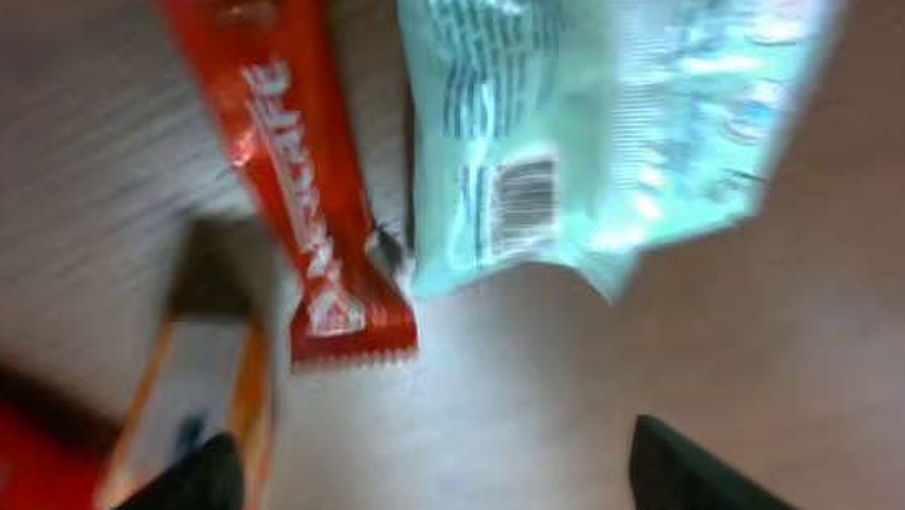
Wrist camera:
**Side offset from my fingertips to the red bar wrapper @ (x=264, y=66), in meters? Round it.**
That's 0.03 meters left.

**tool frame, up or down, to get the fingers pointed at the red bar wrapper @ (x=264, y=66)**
For pointing at the red bar wrapper @ (x=264, y=66), the required vertical shift in the tool frame is up.

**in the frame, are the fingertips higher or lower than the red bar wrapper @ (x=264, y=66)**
The fingertips are lower in the frame.

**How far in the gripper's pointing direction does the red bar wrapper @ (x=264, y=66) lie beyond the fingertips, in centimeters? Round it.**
The red bar wrapper @ (x=264, y=66) is 4 centimeters ahead.

